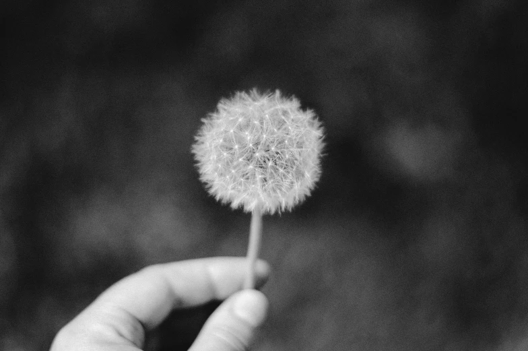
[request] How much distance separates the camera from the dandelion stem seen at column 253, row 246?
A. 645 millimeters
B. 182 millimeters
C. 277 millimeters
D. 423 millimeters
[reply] C
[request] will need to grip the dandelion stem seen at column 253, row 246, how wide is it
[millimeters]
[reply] 5 millimeters
